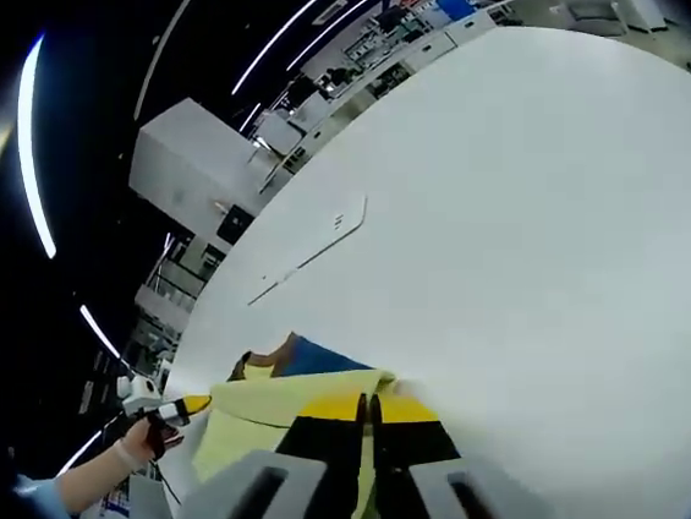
Prompt: Which one is closer up, the point at column 499, row 361 or the flat white cover panel at column 307, row 253?
Response: The point at column 499, row 361

Prompt: How far off is the point at column 232, row 227 from whoever took this picture?
Response: Around 2.560 meters

Prompt: Which of the point at column 262, row 410 and the point at column 388, row 225 is the camera farther from?
Response: The point at column 388, row 225

Prompt: Let me check the distance from the flat white cover panel at column 307, row 253 to the point at column 232, row 227.
Response: Around 2.515 meters

Prompt: Depth estimate for the point at column 334, row 367, please.
Response: Around 0.174 meters

Prompt: What is the depth value of the point at column 547, row 113?
Response: Around 0.145 meters

